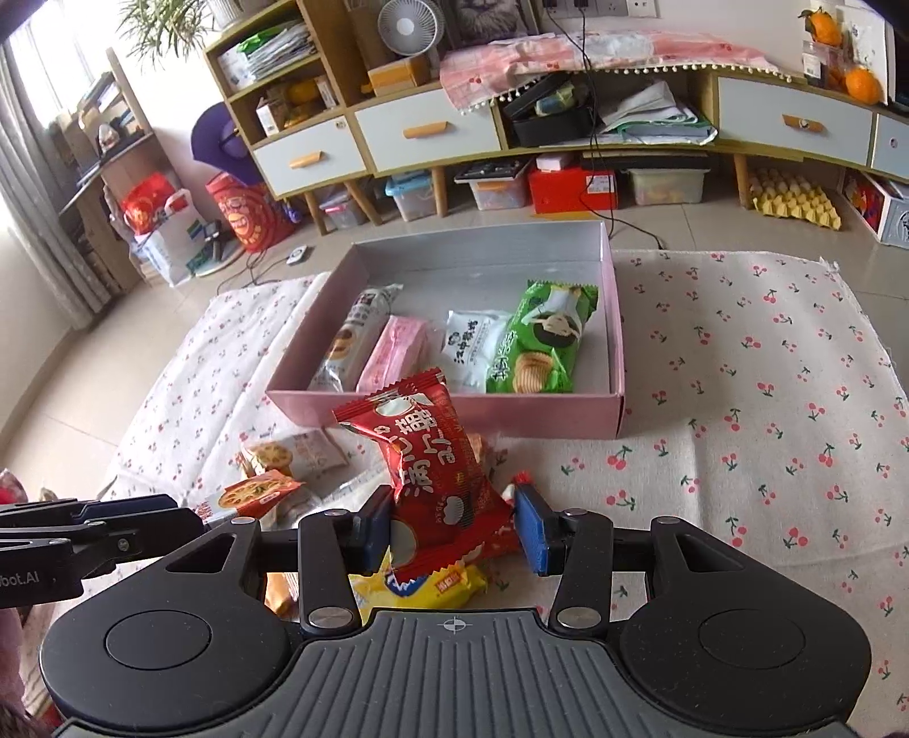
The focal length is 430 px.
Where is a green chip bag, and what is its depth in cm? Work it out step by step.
Location: (540, 346)
Opposite edges: (505, 329), (578, 349)
Size in pixels = √((578 − 505)² + (349 − 329)²) = 76 px
Physical size ≈ 5.0 cm
Distance from the camera = focal length × physical size ÷ size in pixels = 430 × 5.0 ÷ 76 = 28.3 cm
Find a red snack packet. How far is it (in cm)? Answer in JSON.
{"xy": [431, 454], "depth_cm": 13.3}
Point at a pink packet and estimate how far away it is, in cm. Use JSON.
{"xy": [397, 352], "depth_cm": 30.9}
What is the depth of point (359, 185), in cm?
116.8
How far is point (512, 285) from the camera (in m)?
0.38
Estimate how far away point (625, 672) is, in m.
0.04
